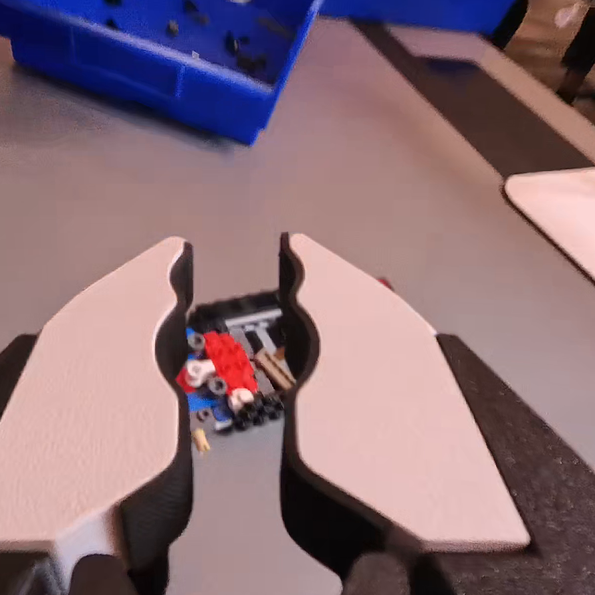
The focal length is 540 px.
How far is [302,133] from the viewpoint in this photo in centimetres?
41.7

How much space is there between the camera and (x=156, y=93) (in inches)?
13.59

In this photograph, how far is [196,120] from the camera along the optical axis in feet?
1.168

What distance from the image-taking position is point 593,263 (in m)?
0.404

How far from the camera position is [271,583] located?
0.644 ft

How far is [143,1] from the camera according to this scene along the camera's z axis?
1.600 feet

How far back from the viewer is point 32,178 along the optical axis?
29.3 centimetres

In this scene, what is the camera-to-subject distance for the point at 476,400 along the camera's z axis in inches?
3.37

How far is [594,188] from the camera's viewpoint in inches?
19.24
